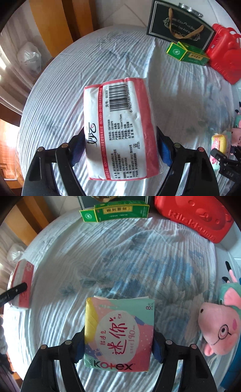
> Estimate how far point (121, 289) lies from point (114, 237) in the physical scene. Report lengths in inches.
5.1 inches
> Let me know the depth of point (121, 289). Report lengths in inches.
5.7 inches
> Find the distance between point (163, 313) and point (82, 273). Report lengths in inches.
6.0 inches
> Tell me the distance between the camera and point (114, 237). Report lengths in inches.
7.1 inches
> How far does the camera sit from point (73, 330) in inches?
5.1 inches
